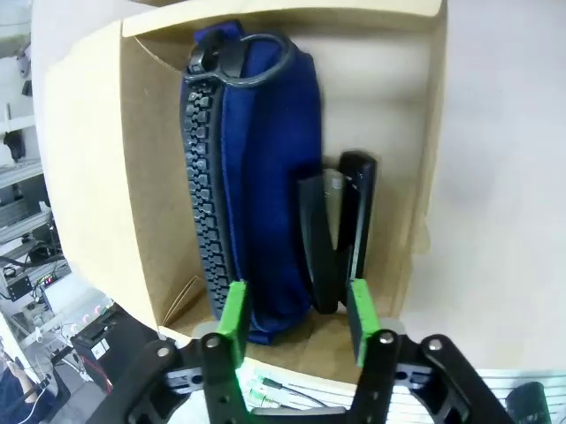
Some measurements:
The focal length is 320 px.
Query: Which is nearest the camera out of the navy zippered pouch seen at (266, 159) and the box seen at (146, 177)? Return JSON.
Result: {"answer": "navy zippered pouch"}
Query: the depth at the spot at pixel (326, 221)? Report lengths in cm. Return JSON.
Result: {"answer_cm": 19.9}
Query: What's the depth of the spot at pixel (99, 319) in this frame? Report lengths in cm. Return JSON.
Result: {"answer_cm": 176.4}
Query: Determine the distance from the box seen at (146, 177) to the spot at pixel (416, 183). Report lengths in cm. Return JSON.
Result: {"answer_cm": 19.6}
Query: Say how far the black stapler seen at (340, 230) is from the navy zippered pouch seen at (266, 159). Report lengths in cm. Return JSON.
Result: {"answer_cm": 7.8}
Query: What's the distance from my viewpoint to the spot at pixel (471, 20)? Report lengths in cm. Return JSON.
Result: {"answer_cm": 16.0}
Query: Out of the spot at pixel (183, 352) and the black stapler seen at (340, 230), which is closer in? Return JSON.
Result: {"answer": "spot at pixel (183, 352)"}
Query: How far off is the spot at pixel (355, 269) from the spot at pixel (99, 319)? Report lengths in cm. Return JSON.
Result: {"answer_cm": 208.0}
